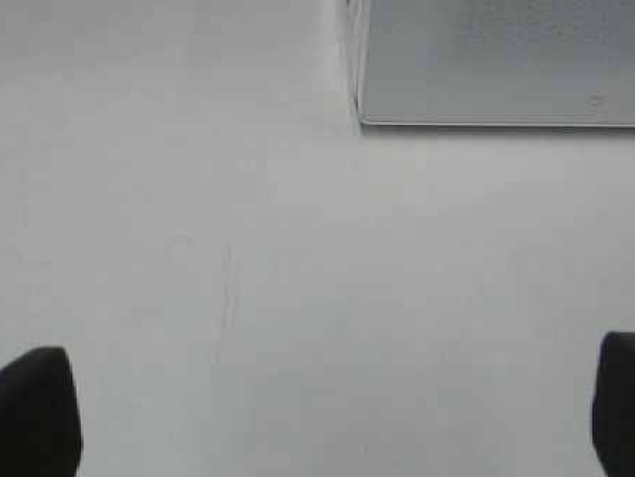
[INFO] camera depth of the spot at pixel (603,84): 495 mm
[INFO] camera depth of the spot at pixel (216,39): 608 mm
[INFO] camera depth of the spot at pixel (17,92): 559 mm
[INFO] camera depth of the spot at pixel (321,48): 601 mm
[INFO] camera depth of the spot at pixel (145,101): 555 mm
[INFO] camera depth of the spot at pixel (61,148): 521 mm
